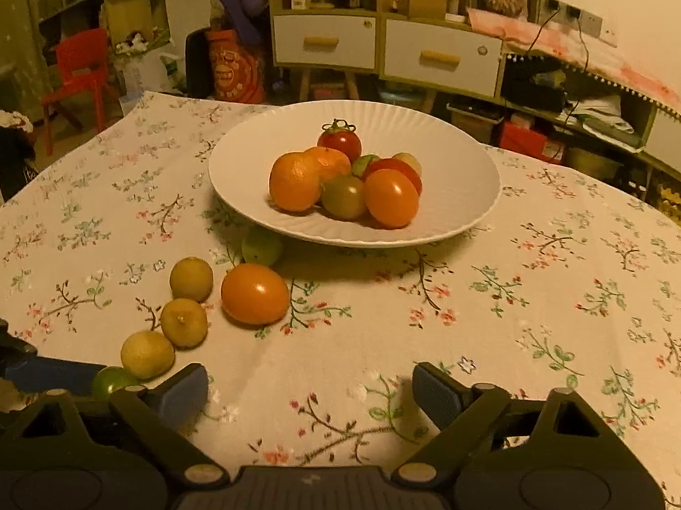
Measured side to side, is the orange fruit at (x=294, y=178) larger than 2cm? Yes.
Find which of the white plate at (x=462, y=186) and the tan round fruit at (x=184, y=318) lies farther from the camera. The white plate.
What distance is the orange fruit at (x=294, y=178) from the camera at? ~20.4cm.
